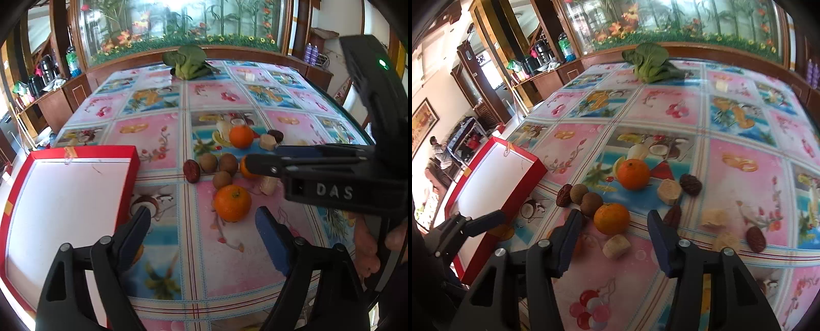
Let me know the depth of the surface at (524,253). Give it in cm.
6.8 centimeters

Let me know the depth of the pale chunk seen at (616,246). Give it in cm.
11.9 centimeters

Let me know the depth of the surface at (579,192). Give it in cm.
16.5 centimeters

